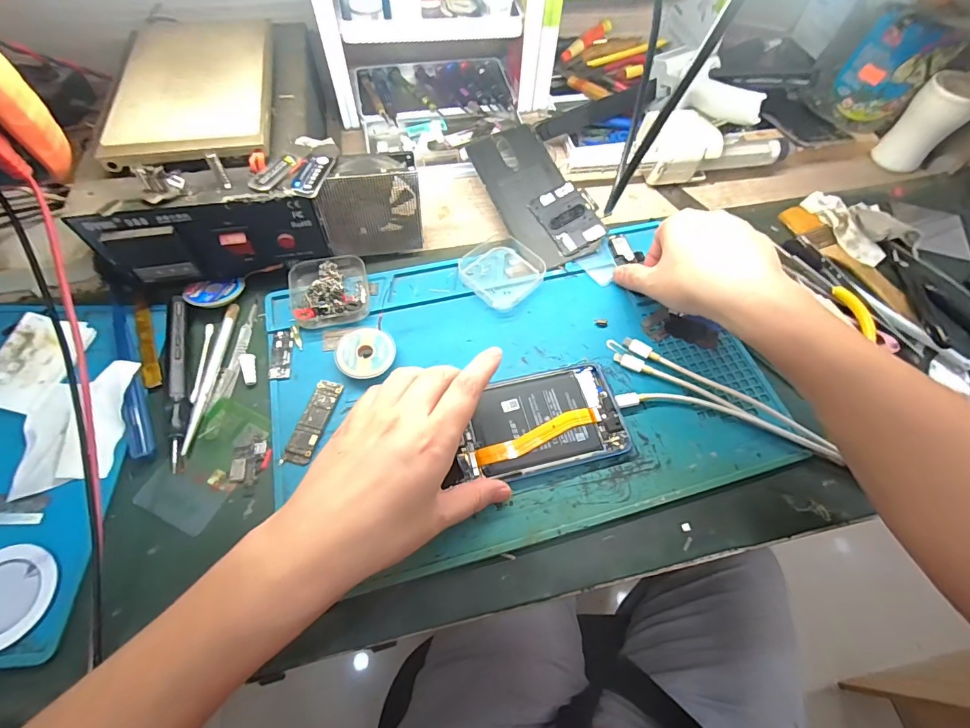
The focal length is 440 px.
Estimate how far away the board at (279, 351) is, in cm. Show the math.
Edge pixels: (282, 330), (280, 380)
Physical size ≈ 3.9 cm
Apparent size = √((282 - 280)² + (380 - 330)²) = 50 px
Depth = focal length × physical size / apparent size = 440 × 3.9 / 50 = 34.3 cm
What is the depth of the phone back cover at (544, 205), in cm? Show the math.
Edge pixels: (502, 130), (574, 259)
Physical size ≈ 14.3 cm
Apparent size = √((574 - 502)² + (259 - 130)²) = 148 px
Depth = focal length × physical size / apparent size = 440 × 14.3 / 148 = 42.5 cm
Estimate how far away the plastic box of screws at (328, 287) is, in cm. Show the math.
Edge pixels: (288, 292), (369, 292)
Physical size ≈ 6.7 cm
Apparent size = 369 - 288 = 81 px
Depth = focal length × physical size / apparent size = 440 × 6.7 / 81 = 36.4 cm
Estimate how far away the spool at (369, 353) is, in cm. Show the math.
Edge pixels: (335, 353), (396, 353)
Physical size ≈ 4.8 cm
Apparent size = 396 - 335 = 61 px
Depth = focal length × physical size / apparent size = 440 × 4.8 / 61 = 34.6 cm
